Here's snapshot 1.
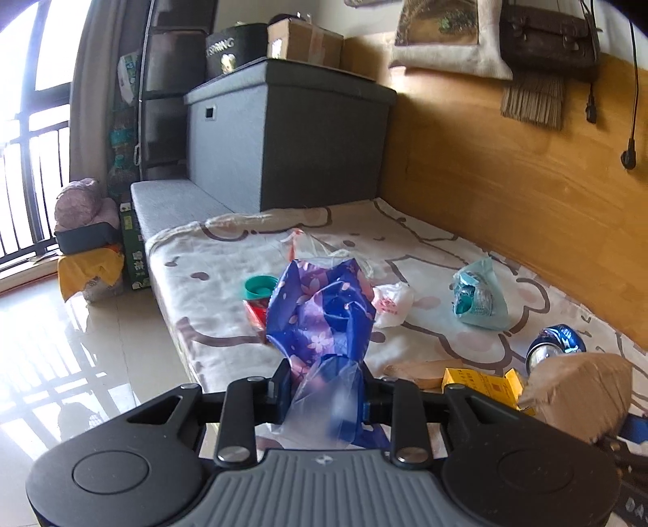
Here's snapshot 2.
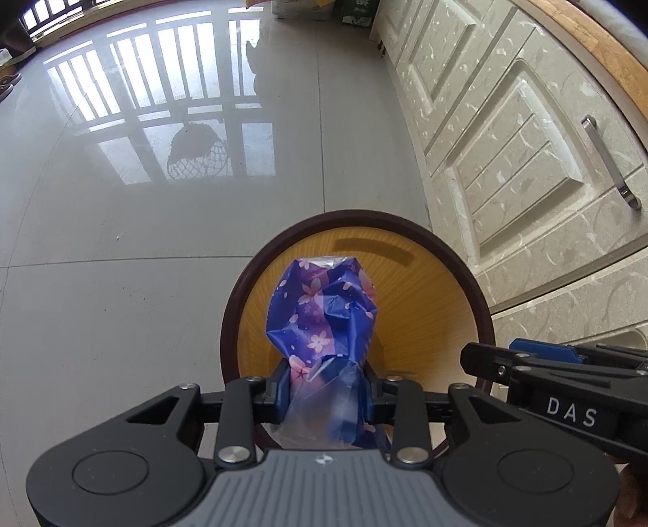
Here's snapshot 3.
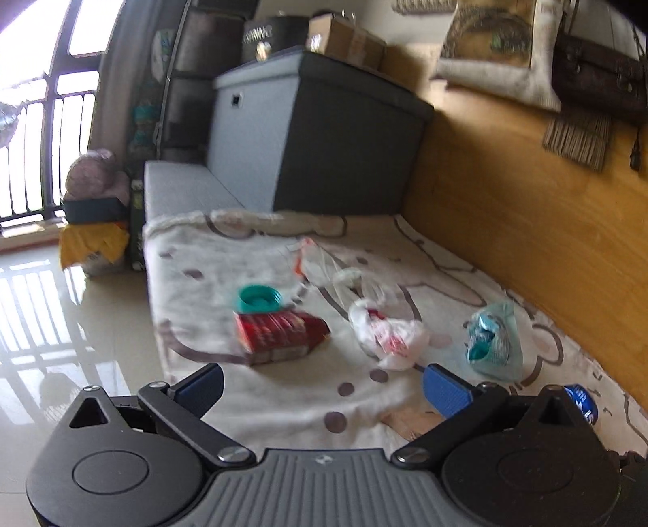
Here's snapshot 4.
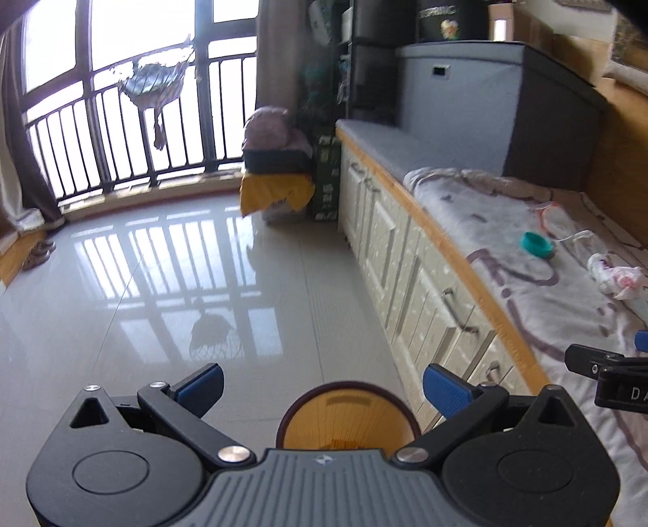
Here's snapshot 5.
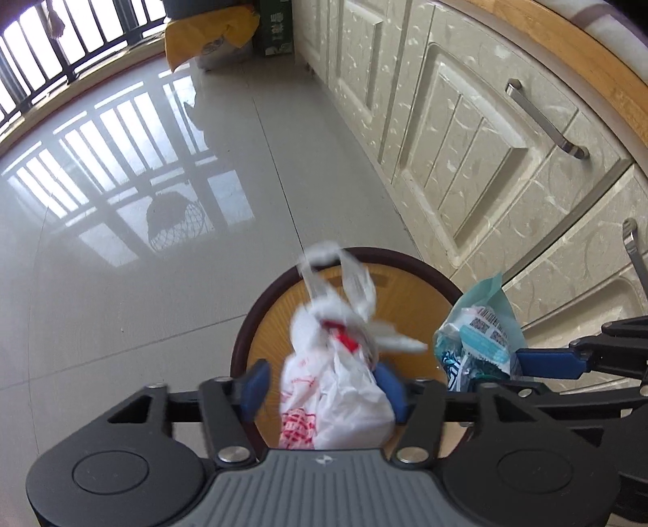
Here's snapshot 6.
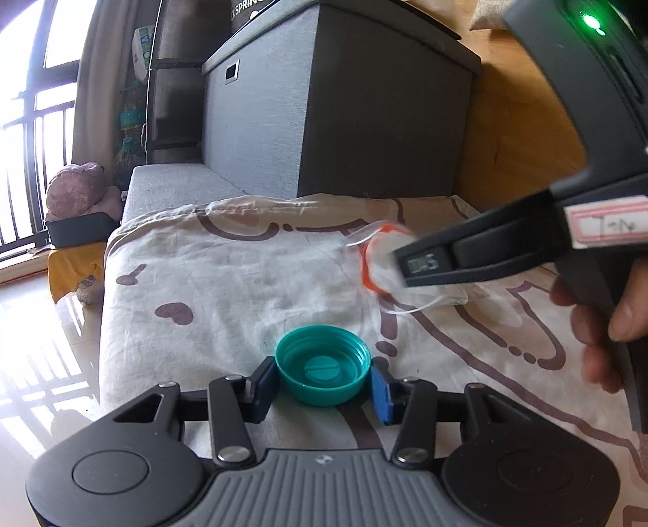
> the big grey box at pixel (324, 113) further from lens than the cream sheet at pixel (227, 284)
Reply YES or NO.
YES.
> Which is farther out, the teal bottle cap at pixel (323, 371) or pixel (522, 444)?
teal bottle cap at pixel (323, 371)
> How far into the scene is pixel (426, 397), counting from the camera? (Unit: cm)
8.8
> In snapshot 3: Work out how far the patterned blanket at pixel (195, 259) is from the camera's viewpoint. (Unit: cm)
39.5
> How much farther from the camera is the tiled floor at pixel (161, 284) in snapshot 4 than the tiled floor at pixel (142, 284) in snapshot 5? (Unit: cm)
57.3
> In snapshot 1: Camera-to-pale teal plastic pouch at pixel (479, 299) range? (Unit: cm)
35.5
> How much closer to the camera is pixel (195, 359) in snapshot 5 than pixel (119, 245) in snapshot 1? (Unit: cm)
62.0
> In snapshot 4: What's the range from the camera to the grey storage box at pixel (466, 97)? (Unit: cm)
60.3
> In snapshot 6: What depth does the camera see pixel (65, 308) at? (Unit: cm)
96.0
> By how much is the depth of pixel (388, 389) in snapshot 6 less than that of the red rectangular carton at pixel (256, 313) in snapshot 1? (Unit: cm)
21.3
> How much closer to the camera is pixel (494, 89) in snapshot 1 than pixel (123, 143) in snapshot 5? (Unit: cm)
31.0
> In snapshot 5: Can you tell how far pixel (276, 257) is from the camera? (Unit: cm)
59.2
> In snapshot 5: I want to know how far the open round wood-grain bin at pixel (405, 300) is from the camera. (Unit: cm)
34.8
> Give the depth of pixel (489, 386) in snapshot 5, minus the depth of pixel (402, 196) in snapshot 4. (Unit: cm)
-50.2
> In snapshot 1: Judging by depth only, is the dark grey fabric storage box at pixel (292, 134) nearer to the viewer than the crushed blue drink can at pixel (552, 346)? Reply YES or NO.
NO.
